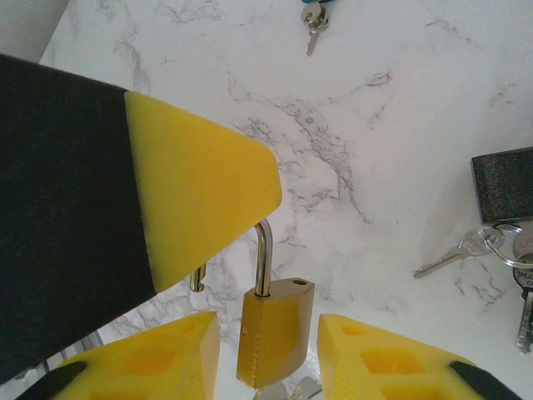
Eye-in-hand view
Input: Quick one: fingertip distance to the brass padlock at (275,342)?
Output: 0.4 cm
